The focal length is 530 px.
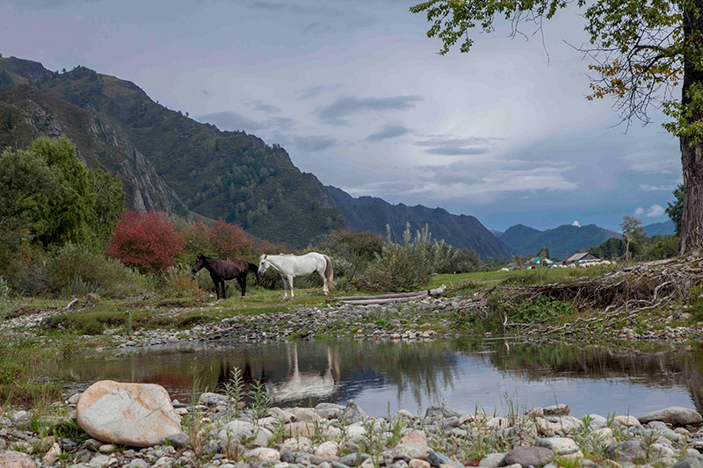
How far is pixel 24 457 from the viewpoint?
4.12 metres

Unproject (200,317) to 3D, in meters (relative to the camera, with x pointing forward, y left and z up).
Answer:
(16.02, 4.54, -2.51)

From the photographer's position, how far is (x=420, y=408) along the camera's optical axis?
608 cm

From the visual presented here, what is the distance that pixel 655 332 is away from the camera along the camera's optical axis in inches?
393

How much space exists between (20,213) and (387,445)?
35633 mm

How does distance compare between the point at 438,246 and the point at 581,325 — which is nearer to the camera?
the point at 581,325

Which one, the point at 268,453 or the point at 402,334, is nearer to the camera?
the point at 268,453

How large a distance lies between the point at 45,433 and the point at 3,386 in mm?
2243

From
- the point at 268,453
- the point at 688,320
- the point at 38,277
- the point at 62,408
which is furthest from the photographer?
the point at 38,277

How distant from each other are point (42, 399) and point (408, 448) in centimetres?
420

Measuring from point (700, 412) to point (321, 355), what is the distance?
22.3 feet

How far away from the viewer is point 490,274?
24172 mm

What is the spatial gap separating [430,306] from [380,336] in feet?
8.13

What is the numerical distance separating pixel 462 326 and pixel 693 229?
676cm

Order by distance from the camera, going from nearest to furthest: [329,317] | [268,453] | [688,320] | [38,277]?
[268,453] < [688,320] < [329,317] < [38,277]

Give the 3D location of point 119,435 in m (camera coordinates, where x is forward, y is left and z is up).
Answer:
(4.48, 1.95, -1.70)

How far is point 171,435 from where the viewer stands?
4.46 metres

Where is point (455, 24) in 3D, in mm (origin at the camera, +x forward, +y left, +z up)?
(16422, -3215, 6484)

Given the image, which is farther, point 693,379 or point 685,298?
point 685,298

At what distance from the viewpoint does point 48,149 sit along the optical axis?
37.9 metres

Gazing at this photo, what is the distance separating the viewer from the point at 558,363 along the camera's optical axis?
325 inches

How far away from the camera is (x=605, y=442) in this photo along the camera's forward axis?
4.20 metres

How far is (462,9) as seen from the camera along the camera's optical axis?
15859 mm
